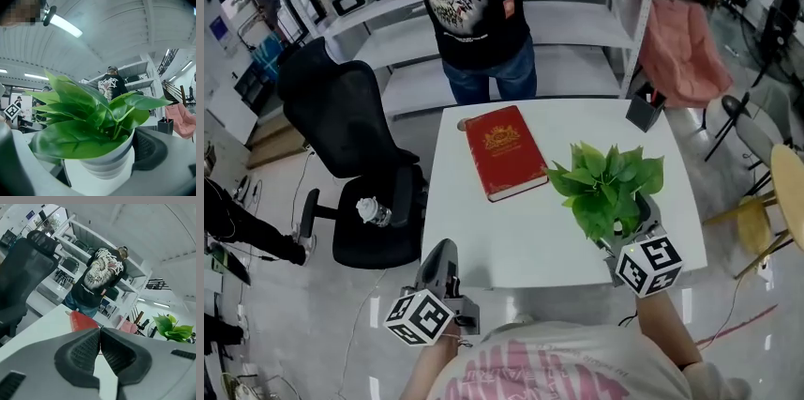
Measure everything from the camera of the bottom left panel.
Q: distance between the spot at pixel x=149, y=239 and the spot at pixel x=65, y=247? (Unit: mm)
2154 millimetres
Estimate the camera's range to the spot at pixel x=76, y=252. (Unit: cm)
126.1 centimetres
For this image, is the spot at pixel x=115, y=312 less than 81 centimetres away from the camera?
no
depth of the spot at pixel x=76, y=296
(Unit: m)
0.785 metres
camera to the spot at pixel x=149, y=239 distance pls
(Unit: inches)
57.3 inches
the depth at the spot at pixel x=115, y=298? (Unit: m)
1.500 metres
